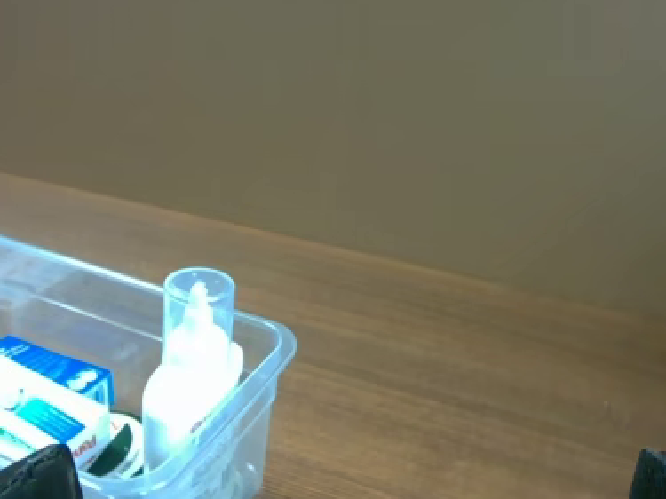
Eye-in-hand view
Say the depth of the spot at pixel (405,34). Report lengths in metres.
0.557 metres.
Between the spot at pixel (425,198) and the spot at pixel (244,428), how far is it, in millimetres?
402 millimetres.
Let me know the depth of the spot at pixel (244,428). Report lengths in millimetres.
258 millimetres.
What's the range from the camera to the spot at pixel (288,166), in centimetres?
64.8 centimetres.
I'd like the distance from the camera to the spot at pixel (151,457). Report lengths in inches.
10.3 inches.
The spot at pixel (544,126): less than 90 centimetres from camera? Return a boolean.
True
